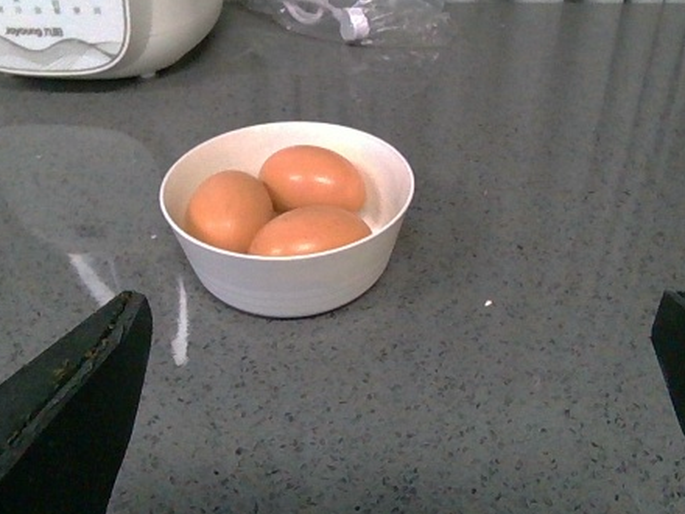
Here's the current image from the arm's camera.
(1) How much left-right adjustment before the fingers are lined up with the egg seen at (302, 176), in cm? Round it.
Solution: left: 3
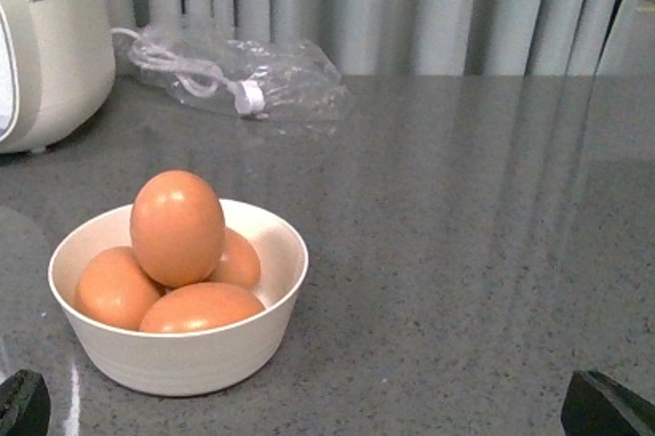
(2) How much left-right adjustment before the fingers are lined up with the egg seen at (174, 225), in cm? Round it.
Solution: left: 4
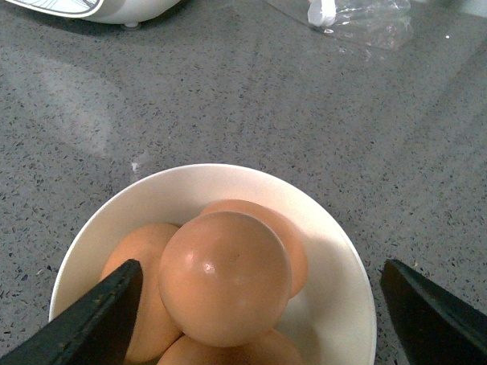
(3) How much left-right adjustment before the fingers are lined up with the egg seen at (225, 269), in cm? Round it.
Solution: left: 1
